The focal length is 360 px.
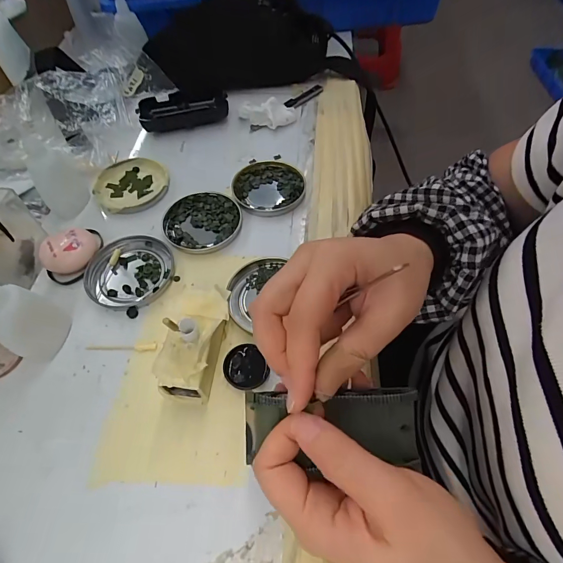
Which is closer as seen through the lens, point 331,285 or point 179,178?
point 331,285

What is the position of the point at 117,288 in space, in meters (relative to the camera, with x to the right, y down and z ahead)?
(-0.151, 0.006, 0.329)

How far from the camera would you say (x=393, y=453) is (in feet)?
0.649

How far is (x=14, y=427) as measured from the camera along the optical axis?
26.5 centimetres

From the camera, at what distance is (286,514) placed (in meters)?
0.172

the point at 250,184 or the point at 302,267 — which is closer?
the point at 302,267

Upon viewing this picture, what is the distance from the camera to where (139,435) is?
0.259 metres

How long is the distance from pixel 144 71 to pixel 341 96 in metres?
0.272

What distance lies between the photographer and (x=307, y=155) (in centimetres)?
44.0

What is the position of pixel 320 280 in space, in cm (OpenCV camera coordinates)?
(2.0, -0.1, 18.6)

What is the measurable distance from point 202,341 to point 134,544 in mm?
131

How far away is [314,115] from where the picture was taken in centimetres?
47.5

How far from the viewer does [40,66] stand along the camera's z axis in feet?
1.569

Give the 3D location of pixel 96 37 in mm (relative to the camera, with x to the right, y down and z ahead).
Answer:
(-328, -432, 633)

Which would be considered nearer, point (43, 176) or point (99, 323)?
point (99, 323)

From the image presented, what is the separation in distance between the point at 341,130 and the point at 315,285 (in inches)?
13.43

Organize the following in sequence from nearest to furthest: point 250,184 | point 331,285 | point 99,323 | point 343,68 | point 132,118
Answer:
point 331,285
point 99,323
point 250,184
point 132,118
point 343,68

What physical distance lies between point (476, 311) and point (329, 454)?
0.508ft

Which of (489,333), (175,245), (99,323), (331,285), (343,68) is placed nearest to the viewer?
(331,285)

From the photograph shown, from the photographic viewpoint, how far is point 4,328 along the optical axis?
0.836 ft

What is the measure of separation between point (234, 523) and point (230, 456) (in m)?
0.039

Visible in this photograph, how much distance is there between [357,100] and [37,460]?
52.1 cm

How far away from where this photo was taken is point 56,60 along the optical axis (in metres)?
0.497
